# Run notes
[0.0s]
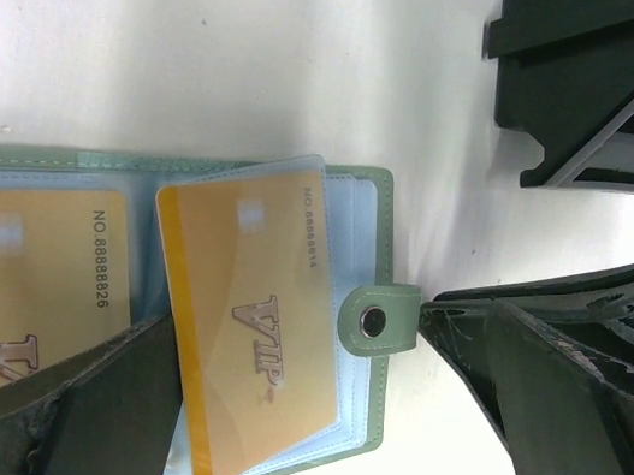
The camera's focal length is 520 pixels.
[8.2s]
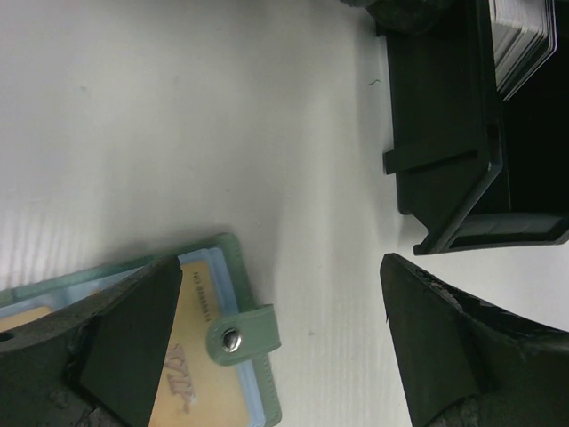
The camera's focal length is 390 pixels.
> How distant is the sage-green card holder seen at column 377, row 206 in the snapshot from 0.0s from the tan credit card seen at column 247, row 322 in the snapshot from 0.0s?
66 mm.
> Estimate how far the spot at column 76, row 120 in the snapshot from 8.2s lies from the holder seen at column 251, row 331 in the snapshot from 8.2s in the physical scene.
128 mm.
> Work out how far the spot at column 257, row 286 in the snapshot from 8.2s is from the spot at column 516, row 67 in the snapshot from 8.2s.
193 mm.
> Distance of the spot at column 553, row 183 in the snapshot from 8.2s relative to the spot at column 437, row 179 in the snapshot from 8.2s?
103 mm.
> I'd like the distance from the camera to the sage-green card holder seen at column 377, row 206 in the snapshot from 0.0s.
184 mm.
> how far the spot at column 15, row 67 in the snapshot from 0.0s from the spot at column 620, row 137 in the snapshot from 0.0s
187 mm.
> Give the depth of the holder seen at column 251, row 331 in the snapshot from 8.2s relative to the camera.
178 mm.
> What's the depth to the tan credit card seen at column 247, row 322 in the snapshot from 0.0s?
145 mm.
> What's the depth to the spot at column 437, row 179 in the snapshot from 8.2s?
202 mm.
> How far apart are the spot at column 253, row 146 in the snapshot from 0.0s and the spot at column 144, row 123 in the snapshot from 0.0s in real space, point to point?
32 mm.
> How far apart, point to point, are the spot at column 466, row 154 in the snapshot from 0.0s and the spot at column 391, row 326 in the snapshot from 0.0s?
78 mm.
